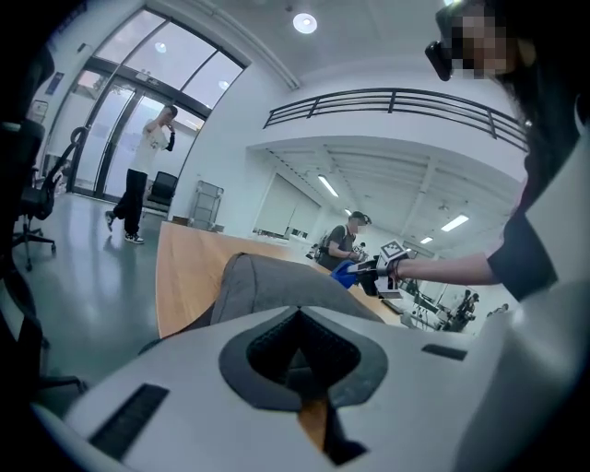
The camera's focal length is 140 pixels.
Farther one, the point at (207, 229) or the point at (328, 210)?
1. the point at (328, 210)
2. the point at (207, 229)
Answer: 1
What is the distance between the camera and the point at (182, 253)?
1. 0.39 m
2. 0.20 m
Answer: 1
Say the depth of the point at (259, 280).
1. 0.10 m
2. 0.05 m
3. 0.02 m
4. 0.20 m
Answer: 4
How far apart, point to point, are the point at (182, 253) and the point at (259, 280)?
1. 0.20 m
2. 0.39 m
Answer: 2
